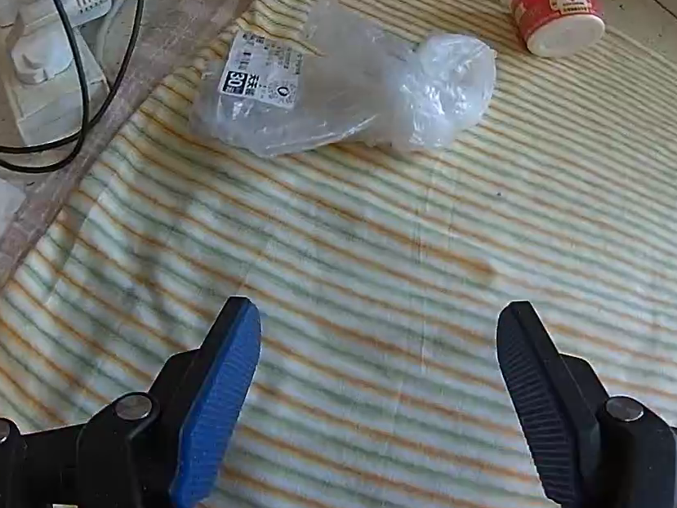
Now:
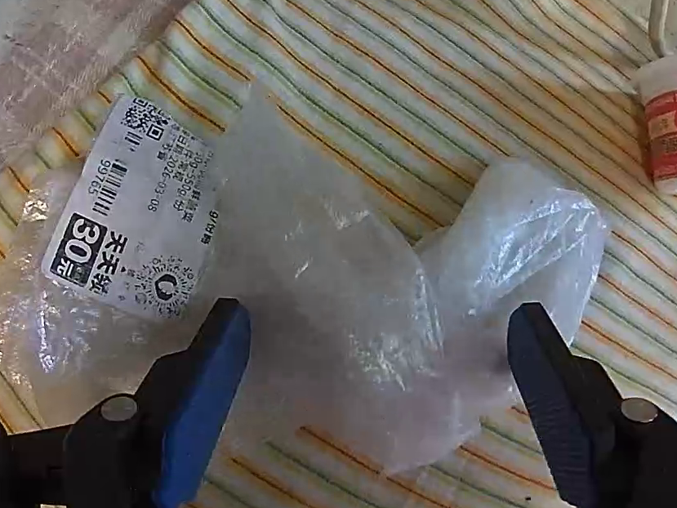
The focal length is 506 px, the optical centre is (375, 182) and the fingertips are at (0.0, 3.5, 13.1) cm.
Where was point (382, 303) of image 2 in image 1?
[401, 63]
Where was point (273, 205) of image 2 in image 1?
[335, 42]
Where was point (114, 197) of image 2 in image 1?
[248, 63]
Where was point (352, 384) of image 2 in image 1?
[394, 97]
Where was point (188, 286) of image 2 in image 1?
[294, 90]
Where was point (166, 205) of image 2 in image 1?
[274, 63]
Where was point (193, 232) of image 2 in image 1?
[290, 71]
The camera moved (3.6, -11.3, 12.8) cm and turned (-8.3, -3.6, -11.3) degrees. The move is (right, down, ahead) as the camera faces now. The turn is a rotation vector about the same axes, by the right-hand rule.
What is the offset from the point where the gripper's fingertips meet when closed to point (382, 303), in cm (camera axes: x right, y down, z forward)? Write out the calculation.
Same point in image 1: (401, 63)
Lens distortion: small
Corrected for the turn = (401, 63) rotated by (8.3, 3.6, 11.3) degrees = (466, -7)
Shift in y = -7 - 303 = -310 px
Pixels from centre = -7 - 182 = -189 px
Depth = (focal length * move down - pixels from centre * move ahead) / shift = (506 * (-11.3) - (-189) * 12.8) / (-310) = (-5717.8 - (-2419.2)) / (-310) = -3298.6 / (-310) = 10.6 cm
Right of the camera = (x - centre x) * depth / focal length = (382 - 375) * 10.6 / 506 = 0.1 cm
Down from the camera = (y - centre y) * depth / focal length = (303 - 182) * 10.6 / 506 = 2.5 cm
Offset = (right, down, depth) - fingertips = (0.1, 2.5, 10.6) - (0.0, 3.5, 13.1) = (0.1, -1.0, -2.5) cm
Between the fingers? maybe
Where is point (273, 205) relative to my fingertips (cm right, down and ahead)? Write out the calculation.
Same point in image 1: (335, 42)
Lens distortion: small
Corrected for the turn = (335, 42) rotated by (8.3, 3.6, 11.3) degrees = (403, -42)
Shift in y = -42 - 205 = -247 px
Pixels from centre = -42 - 182 = -224 px
Depth = (focal length * move down - pixels from centre * move ahead) / shift = (506 * (-11.3) - (-224) * 12.8) / (-247) = (-5717.8 - (-2867.2)) / (-247) = -2850.6 / (-247) = 11.5 cm
Right of the camera = (x - centre x) * depth / focal length = (273 - 375) * 11.5 / 506 = -2.3 cm
Down from the camera = (y - centre y) * depth / focal length = (205 - 182) * 11.5 / 506 = 0.5 cm
Offset = (right, down, depth) - fingertips = (-2.3, 0.5, 11.5) - (0.0, 3.5, 13.1) = (-2.3, -3.0, -1.6) cm
Between the fingers? no
